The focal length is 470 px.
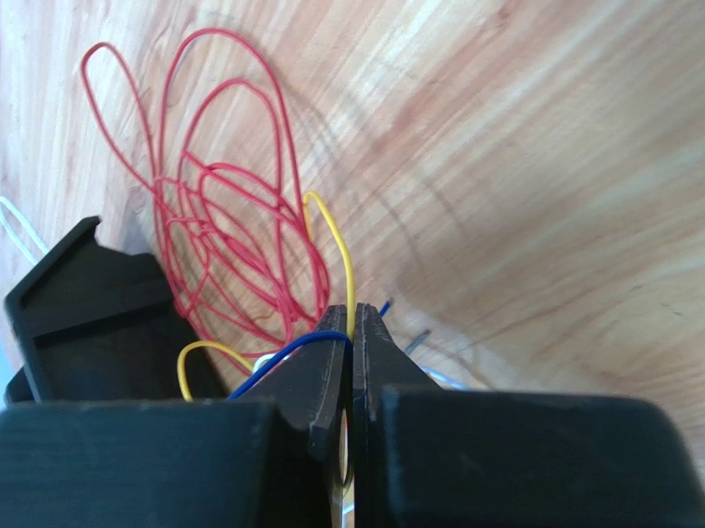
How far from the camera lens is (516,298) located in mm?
128

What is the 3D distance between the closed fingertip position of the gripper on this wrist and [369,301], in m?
0.019

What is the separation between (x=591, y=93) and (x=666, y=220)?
0.032 m

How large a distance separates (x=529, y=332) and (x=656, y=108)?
2.42 inches

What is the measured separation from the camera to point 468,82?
122mm

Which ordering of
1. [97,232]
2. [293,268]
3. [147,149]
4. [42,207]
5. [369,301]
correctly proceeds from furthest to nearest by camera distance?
1. [42,207]
2. [97,232]
3. [147,149]
4. [293,268]
5. [369,301]

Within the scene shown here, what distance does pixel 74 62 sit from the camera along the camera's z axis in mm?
290

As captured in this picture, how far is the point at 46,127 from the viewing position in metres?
0.355

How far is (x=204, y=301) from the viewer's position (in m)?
0.250

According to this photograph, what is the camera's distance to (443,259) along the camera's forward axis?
14.1 cm

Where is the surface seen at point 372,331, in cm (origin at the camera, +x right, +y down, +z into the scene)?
(0.5, 1.7, 11.7)

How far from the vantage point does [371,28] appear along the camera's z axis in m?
0.138

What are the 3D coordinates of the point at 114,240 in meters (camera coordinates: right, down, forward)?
(-0.160, -0.016, 0.317)

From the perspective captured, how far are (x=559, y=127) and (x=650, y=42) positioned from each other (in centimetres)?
2.3

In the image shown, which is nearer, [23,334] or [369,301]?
[369,301]

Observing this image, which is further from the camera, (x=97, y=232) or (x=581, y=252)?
(x=97, y=232)

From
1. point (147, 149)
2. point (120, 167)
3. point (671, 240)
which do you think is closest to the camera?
point (671, 240)

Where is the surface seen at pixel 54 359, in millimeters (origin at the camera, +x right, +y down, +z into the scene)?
(-134, 43, 211)

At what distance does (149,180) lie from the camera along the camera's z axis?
0.854ft

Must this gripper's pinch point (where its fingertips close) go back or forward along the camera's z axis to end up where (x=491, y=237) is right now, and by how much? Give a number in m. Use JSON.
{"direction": "back", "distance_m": 0.021}

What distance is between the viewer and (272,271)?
7.97 inches

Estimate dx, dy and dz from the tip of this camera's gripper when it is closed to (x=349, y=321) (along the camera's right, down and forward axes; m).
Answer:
(0.001, -0.001, -0.023)

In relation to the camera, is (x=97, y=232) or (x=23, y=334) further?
(x=97, y=232)

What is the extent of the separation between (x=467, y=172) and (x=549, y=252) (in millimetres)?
30

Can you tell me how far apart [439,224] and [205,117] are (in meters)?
0.125

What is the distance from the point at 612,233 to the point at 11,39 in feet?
1.444

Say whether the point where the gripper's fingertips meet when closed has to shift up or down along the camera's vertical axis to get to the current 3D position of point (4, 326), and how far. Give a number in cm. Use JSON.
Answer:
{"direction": "down", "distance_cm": 8.1}
